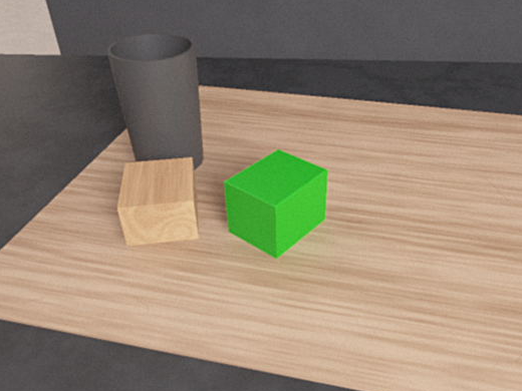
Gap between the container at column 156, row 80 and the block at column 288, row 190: 6.9 centimeters
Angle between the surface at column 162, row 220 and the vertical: 0°
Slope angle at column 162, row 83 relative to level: 88°
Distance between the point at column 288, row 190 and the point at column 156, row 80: 11.4 centimeters
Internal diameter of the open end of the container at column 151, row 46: 5.2 centimeters
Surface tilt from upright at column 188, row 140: 2°
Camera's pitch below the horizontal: 35°
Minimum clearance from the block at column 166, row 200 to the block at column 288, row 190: 1.8 centimeters
